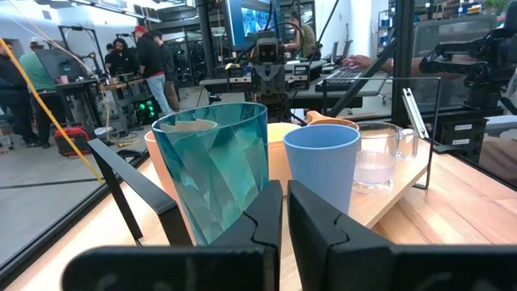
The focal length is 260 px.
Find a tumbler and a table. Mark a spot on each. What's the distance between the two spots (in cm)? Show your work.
Tumbler: at (215, 175), depth ≈ 18.1 cm
Table: at (123, 84), depth ≈ 407.9 cm
Difference in the image plane ≈ 235.6 cm
Depth difference = 407.9 - 18.1 = 389.8 cm
Total distance = √(difference in the image plane² + depth difference²) = √(235.6² + 389.8²) = 455.5 cm
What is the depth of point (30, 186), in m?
2.810
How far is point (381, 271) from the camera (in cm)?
3.9
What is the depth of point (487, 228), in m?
0.330
